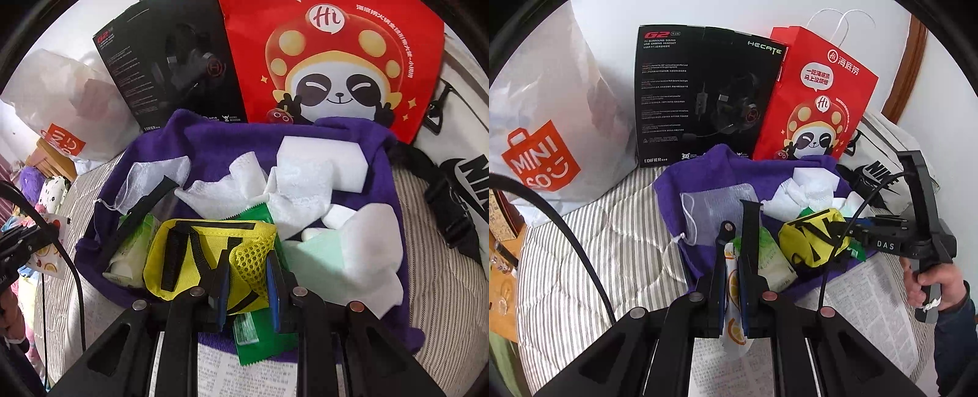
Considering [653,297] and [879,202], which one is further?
[879,202]

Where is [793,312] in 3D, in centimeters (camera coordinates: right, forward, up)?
(2.6, 6.6, -4.1)

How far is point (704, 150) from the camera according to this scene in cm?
30.5

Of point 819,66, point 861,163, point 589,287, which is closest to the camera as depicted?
point 589,287

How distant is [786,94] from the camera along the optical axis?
0.825ft

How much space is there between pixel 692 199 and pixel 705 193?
0.022 metres

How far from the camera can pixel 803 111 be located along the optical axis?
0.911 feet

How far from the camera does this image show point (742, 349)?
86mm

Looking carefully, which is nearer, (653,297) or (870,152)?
(653,297)

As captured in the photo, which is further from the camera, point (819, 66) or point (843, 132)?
point (843, 132)

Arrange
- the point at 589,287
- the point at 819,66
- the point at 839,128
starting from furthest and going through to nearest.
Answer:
the point at 839,128, the point at 819,66, the point at 589,287

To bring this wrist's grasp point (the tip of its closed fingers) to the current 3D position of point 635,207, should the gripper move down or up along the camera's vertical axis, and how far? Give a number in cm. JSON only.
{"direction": "up", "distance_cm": 4.1}

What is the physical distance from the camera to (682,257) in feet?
0.578

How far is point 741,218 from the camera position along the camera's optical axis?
0.813 ft

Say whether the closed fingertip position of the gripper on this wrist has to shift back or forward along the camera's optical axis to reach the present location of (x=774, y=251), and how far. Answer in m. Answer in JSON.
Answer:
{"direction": "forward", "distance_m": 0.074}

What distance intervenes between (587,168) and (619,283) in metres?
0.146

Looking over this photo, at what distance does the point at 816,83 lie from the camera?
0.788ft

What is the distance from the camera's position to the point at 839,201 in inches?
11.64

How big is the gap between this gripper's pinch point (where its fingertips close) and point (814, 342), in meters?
0.082

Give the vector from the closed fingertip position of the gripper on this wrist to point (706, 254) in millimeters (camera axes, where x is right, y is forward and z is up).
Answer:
(-27, 84, -15)

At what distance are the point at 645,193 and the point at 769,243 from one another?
0.192 m

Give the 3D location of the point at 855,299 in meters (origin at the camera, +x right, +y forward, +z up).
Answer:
(0.180, 0.206, -0.126)

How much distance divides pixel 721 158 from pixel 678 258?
0.150m

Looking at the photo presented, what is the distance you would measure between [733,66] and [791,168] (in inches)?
7.99

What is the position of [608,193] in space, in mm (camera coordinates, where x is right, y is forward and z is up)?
(-189, 246, 28)

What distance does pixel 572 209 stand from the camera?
0.207 m

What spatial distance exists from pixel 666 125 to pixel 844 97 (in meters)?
0.330
